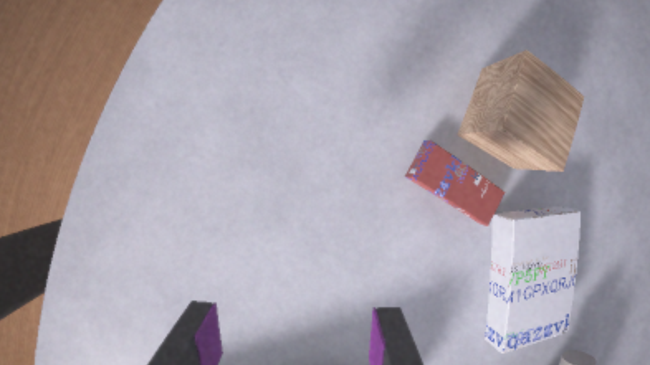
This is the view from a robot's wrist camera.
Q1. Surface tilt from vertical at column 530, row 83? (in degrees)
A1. 90°

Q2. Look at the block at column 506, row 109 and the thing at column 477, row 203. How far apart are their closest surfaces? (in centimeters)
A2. 1.5 cm

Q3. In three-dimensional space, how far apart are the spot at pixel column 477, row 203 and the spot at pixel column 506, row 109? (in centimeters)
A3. 6.3 cm

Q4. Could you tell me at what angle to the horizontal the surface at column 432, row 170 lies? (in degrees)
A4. 0°

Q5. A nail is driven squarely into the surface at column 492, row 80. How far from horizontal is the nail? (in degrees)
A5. 0°

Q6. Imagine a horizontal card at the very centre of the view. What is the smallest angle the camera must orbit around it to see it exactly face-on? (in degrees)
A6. 8°

